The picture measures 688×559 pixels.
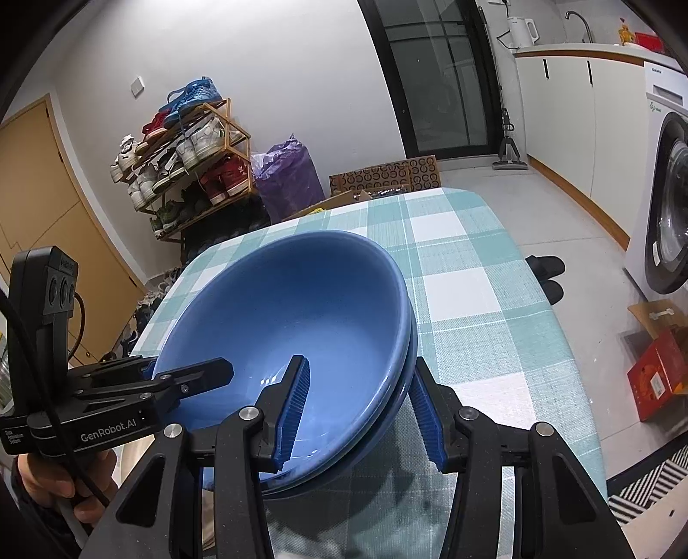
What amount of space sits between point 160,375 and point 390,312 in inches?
5.75

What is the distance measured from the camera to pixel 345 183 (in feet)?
3.785

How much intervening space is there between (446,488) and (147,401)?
197 millimetres

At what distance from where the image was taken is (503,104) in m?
1.261

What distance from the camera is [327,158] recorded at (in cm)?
113.3

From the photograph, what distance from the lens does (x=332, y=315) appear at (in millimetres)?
198

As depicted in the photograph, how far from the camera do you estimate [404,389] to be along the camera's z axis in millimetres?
95

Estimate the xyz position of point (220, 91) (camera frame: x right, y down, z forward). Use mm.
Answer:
(-585, -887, 908)

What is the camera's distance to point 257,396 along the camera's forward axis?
183mm

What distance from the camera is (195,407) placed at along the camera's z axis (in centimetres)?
14.5

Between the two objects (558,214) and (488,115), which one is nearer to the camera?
(558,214)

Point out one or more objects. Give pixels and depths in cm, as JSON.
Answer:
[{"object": "shoe rack", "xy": [189, 163], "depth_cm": 88.6}, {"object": "purple bag", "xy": [288, 176], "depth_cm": 92.4}]

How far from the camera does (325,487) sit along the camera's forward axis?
0.162m

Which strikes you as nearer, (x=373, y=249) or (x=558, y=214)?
(x=373, y=249)

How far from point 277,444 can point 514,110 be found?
2.072 m

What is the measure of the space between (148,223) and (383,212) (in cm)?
180.5

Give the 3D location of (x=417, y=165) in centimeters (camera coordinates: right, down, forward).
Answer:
(31.8, -51.2, 107.2)

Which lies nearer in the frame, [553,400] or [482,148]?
[553,400]
